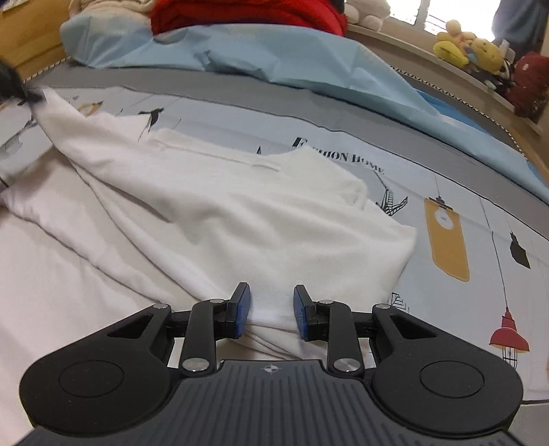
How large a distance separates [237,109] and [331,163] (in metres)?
0.192

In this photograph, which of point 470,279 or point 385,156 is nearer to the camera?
point 470,279

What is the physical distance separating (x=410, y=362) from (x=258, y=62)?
582mm

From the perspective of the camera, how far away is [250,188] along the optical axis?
0.670 ft

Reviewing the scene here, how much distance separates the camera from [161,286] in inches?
6.28

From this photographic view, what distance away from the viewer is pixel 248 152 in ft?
0.972

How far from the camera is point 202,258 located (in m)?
0.164

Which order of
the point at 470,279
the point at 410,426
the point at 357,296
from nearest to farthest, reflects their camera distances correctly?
the point at 410,426
the point at 357,296
the point at 470,279

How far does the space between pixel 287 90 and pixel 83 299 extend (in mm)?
478

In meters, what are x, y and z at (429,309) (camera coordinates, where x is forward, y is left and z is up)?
(0.185, -0.136, -0.069)

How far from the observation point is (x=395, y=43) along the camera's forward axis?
0.746 metres

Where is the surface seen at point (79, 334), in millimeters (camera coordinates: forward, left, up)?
(133, 138, -74)

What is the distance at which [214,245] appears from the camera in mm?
167

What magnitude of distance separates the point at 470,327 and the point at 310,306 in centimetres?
19.3

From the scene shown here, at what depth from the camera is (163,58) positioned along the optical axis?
0.533 m

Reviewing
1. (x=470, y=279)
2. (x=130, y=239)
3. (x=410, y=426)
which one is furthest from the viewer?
(x=470, y=279)

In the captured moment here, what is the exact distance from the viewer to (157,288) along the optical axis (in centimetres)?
16.1

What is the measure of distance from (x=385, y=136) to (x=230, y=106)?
0.854 feet

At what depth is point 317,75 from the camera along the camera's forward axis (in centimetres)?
44.5

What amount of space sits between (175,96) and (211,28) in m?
0.294

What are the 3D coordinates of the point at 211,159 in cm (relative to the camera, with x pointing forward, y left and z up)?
(27.9, 6.9, 8.0)

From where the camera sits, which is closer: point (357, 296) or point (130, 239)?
point (357, 296)
